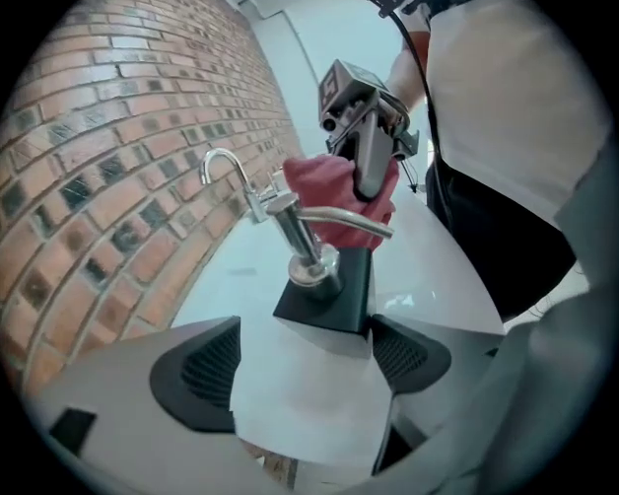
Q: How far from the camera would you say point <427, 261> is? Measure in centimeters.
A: 21.6 cm
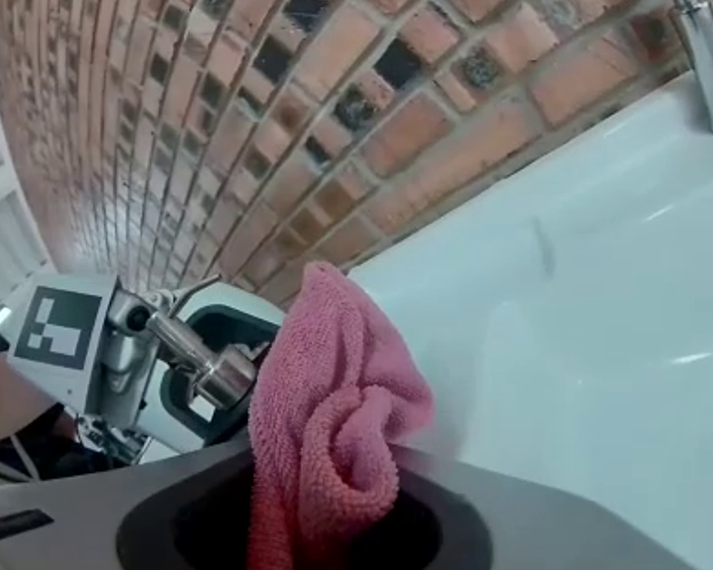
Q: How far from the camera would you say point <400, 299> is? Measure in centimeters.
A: 38.0 cm
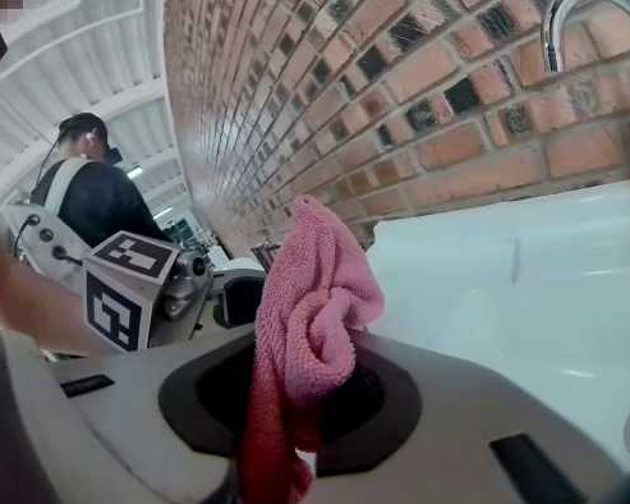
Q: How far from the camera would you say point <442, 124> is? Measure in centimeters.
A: 23.5 cm
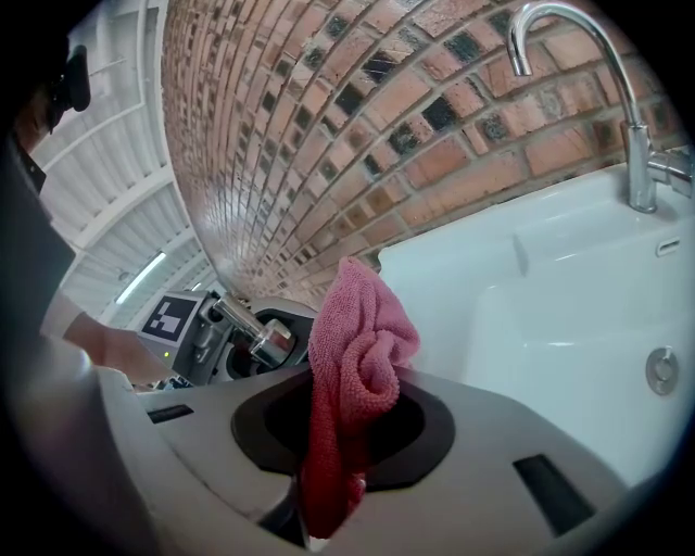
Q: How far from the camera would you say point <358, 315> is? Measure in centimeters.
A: 9.8 cm
